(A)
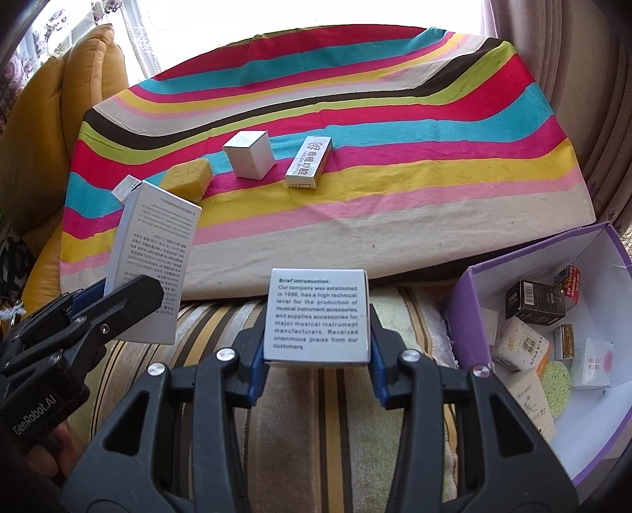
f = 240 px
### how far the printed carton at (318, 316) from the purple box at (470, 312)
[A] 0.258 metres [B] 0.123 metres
B

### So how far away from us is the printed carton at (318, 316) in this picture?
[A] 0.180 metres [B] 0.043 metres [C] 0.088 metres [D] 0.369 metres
C

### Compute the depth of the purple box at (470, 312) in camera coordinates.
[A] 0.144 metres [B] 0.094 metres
A

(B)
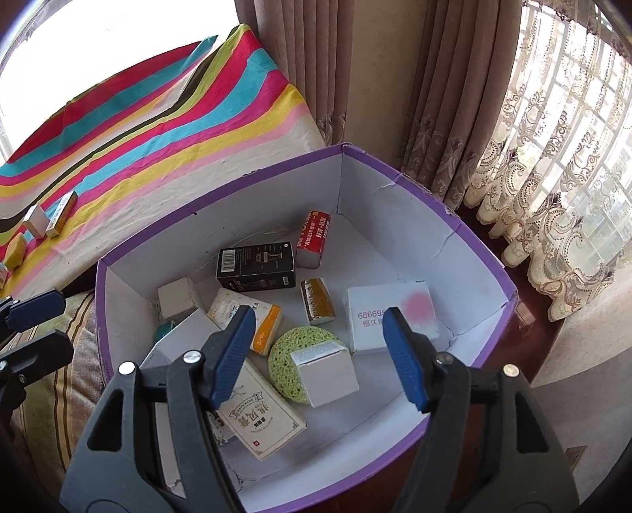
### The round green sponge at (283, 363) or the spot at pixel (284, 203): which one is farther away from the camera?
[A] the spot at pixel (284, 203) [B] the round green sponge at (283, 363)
A

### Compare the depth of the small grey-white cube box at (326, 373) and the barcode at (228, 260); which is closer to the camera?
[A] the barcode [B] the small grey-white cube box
B

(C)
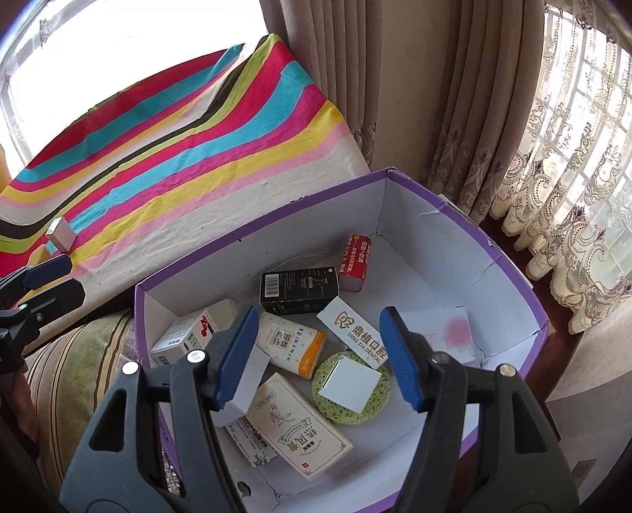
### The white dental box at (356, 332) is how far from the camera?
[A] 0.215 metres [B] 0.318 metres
A

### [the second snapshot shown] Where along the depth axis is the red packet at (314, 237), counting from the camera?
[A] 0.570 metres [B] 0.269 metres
B

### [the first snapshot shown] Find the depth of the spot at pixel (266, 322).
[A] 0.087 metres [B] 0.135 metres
A

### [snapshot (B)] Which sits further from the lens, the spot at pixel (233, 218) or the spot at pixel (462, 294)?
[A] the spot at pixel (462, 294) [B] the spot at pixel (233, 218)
B

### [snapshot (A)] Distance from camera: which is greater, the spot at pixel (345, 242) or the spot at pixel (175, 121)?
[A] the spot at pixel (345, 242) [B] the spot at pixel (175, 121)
B

